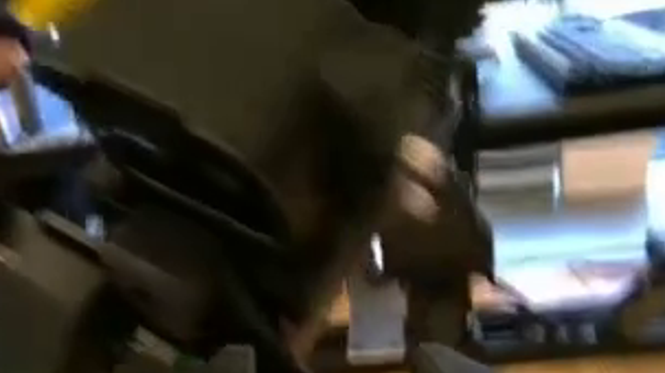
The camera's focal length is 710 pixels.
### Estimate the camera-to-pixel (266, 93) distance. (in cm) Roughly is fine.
11 cm

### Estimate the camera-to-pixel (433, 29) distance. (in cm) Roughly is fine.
17 cm

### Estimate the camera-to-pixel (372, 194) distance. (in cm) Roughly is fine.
14 cm

